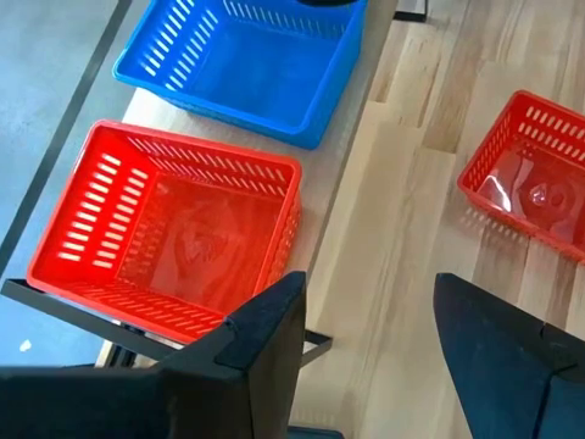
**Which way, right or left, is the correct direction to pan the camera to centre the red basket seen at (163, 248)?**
left

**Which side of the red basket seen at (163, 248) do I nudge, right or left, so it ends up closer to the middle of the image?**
left

